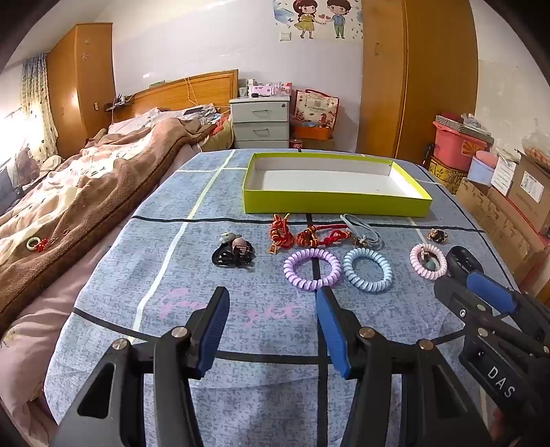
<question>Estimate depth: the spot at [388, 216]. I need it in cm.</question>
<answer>26.2 centimeters</answer>
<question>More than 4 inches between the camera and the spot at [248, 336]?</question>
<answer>Yes</answer>
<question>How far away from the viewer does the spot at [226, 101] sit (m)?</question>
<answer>1.451 meters</answer>
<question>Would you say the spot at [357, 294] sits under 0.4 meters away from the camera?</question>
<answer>Yes</answer>
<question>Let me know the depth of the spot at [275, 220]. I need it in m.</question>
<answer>0.223 meters</answer>
